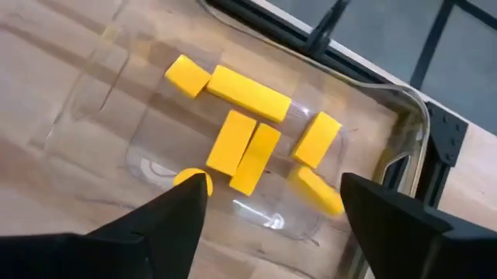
Prompt: sideways offset the small yellow block at [189, 77] vs gripper
[1] 8 centimeters right
[2] 8 centimeters left
Response: [2]

Prompt: Is the yellow bar at [309, 150] positioned less than 30 centimeters from the arm's fingertips?
[1] No
[2] Yes
Response: [2]

Prompt: How far should the end effector advance along its axis to be level with the small yellow block at [189, 77]?
[1] 17 centimeters
[2] 37 centimeters
[3] 25 centimeters
[4] 55 centimeters
Response: [1]

Prompt: up or down in the picture so the gripper points at the small yellow block at [189, 77]
[1] down
[2] up
Response: [2]

